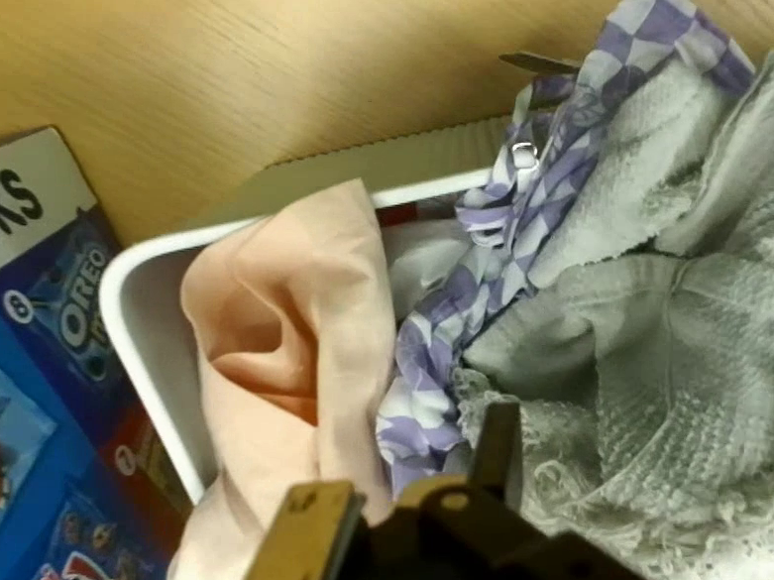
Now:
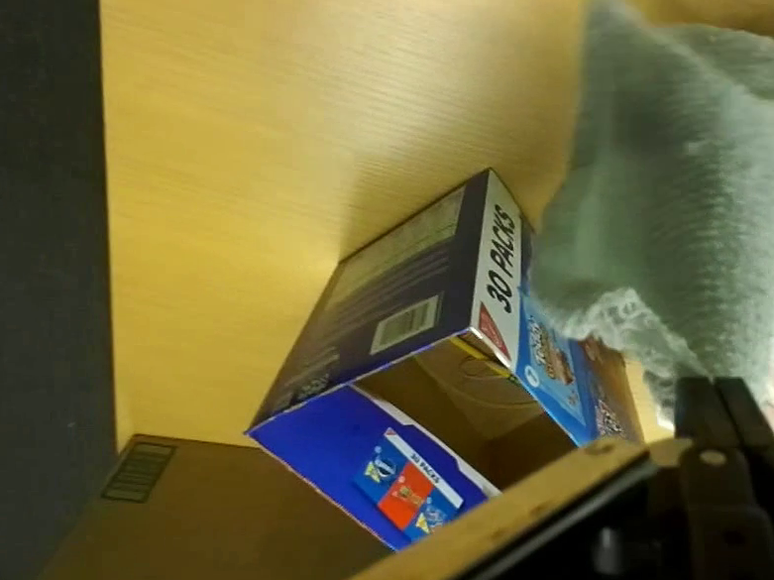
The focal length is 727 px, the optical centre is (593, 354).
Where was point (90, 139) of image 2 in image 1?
out of view
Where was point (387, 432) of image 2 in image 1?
out of view
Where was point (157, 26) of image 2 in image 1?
out of view
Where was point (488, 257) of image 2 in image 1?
out of view
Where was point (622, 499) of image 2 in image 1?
on the gripper
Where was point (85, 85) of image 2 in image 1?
out of view
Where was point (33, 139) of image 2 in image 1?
out of view
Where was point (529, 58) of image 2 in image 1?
out of view
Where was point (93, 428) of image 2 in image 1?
out of view
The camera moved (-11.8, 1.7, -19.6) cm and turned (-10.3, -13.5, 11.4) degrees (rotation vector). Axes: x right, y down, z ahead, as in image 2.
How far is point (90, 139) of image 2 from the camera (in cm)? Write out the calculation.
Same point in image 1: out of view, so can't triangulate
Depth by eye ~ 129.7 cm
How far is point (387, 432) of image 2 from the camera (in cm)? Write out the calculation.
Same point in image 1: out of view, so can't triangulate
Depth by eye ~ 50.4 cm
